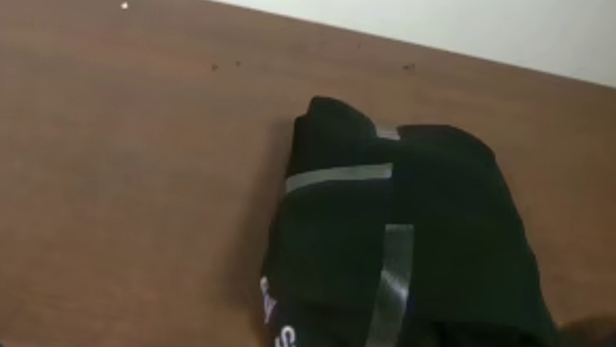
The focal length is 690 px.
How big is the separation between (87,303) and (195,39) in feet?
0.919

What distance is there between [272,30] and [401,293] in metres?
0.350

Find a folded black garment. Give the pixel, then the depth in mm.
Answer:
(399,254), 294 mm

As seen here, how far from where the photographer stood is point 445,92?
0.558m

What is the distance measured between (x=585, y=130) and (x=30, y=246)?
1.406 ft

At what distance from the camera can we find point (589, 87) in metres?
0.629

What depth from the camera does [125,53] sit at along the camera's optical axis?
19.53 inches

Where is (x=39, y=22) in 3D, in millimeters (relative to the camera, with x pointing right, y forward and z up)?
(-197, 507, 112)

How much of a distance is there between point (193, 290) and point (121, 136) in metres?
0.130

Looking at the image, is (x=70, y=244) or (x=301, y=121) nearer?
(x=70, y=244)

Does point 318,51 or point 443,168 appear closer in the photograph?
point 443,168

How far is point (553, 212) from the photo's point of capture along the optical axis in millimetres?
444

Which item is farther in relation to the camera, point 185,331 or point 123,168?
point 123,168

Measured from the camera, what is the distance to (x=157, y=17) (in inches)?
21.87

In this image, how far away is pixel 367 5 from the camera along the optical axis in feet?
1.973

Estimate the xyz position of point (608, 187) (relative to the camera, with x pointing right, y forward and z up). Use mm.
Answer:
(218, 488, -10)

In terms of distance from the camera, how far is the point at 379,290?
0.938ft

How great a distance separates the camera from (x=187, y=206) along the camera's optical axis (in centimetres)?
37.6
